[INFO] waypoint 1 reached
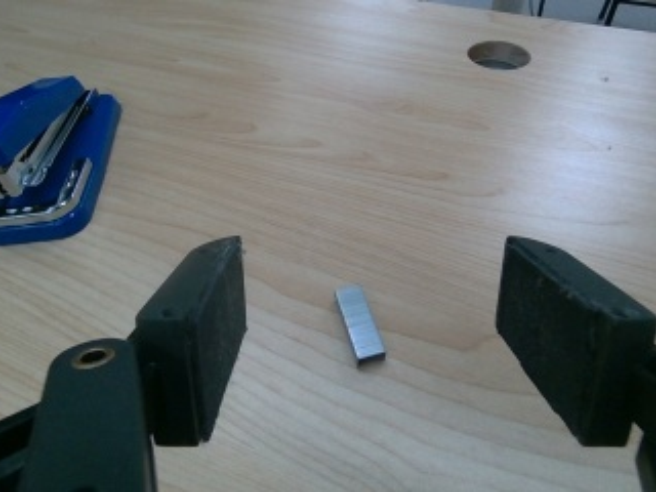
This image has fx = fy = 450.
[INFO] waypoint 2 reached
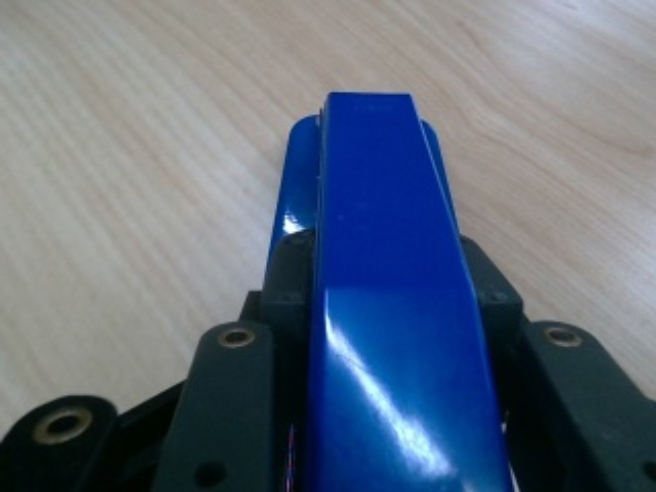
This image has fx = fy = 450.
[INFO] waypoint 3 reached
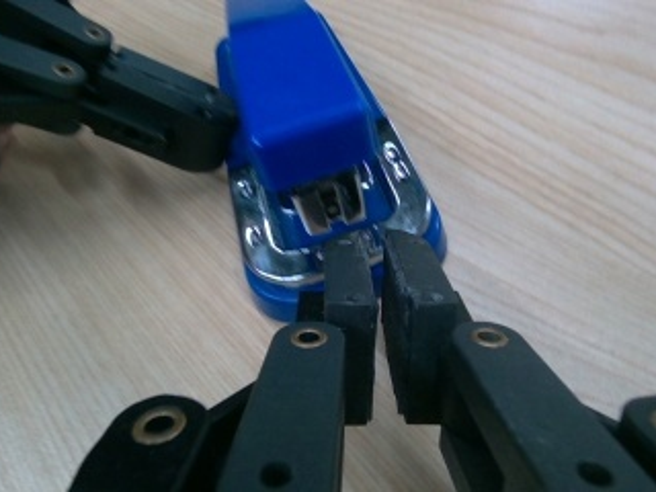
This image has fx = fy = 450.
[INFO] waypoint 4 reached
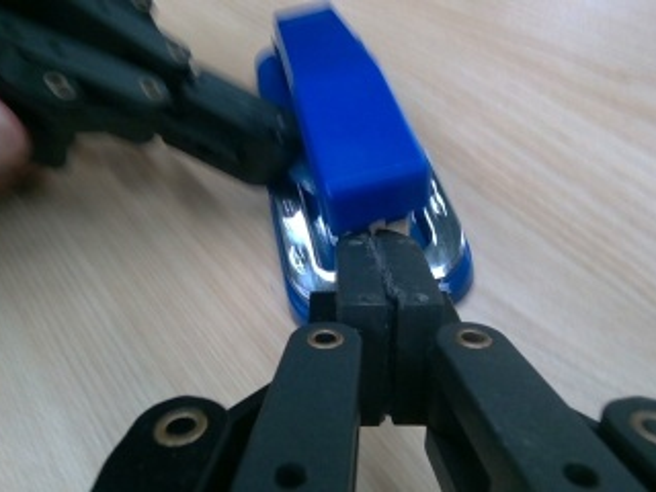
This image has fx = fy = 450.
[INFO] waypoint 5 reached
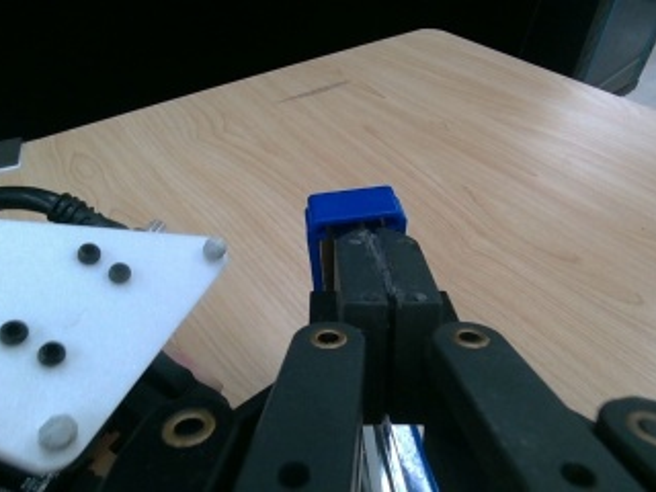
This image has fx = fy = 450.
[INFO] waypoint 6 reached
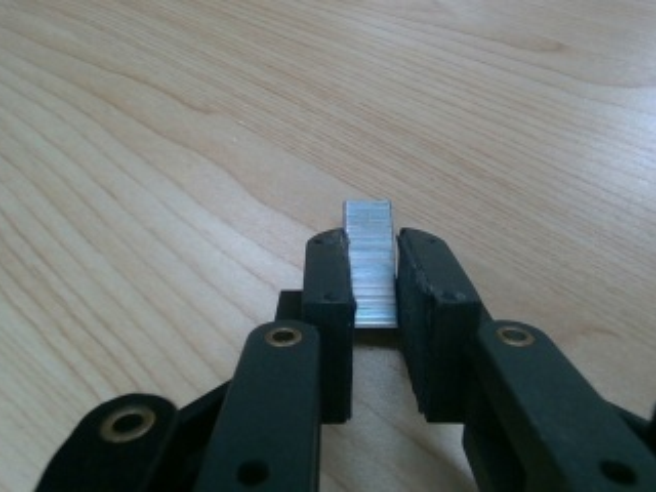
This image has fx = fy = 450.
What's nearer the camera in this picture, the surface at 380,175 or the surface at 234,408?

It's the surface at 234,408.

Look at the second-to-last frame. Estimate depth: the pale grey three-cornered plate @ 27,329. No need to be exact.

Around 8 centimetres.

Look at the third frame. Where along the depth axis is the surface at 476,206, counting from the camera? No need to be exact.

Around 14 centimetres.

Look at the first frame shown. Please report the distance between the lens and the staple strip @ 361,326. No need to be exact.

19 centimetres or so.

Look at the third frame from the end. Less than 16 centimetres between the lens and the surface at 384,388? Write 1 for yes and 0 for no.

1

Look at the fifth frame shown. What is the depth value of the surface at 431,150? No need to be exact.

I'd estimate 38 centimetres.

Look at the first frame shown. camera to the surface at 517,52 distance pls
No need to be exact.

I'd estimate 36 centimetres.

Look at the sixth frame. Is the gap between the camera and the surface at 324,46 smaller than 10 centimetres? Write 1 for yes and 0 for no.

0

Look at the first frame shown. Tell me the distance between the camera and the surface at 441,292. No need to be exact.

It's about 21 centimetres away.

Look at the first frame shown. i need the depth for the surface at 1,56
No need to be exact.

The depth is 40 centimetres.

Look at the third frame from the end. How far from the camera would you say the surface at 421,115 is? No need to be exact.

The surface at 421,115 sits about 18 centimetres away.

